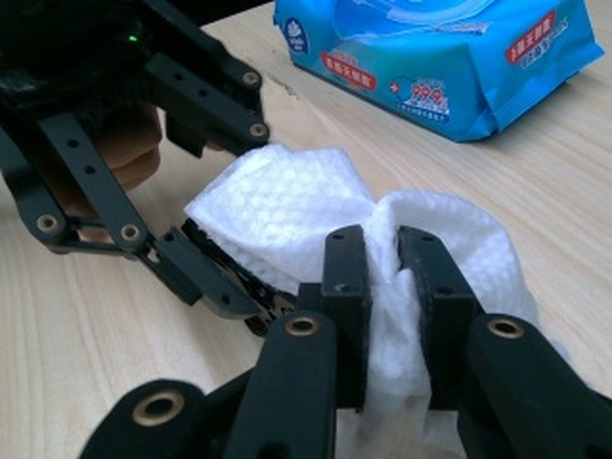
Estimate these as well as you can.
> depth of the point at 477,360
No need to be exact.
0.06 m.
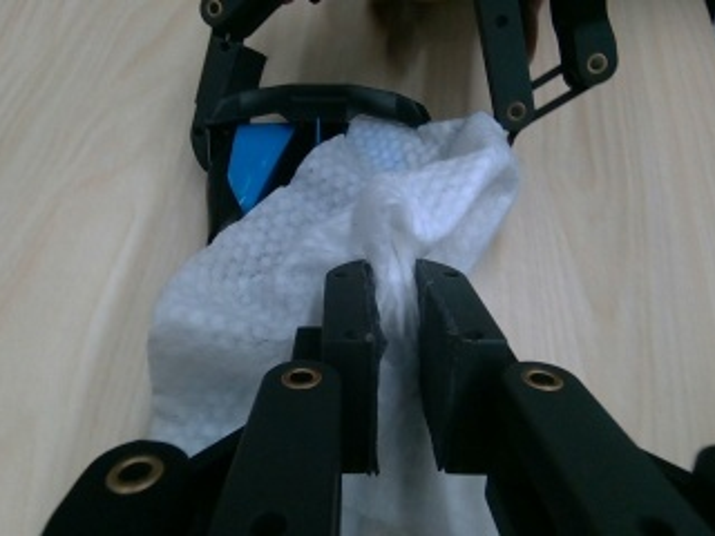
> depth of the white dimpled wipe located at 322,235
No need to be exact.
0.11 m.
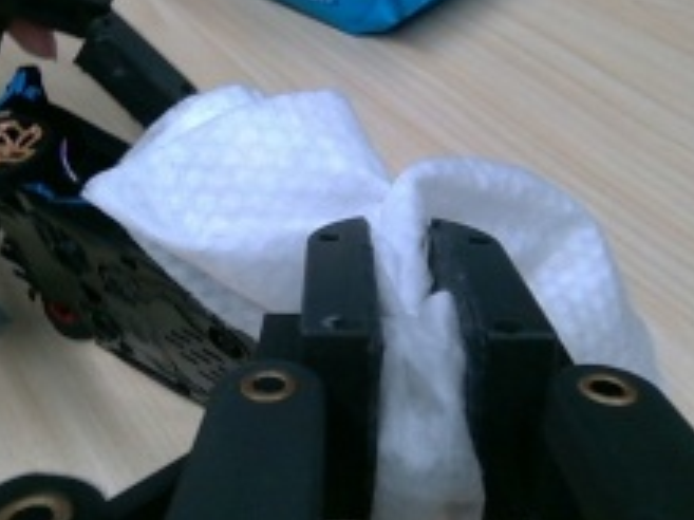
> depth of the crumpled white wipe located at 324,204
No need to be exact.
0.11 m.
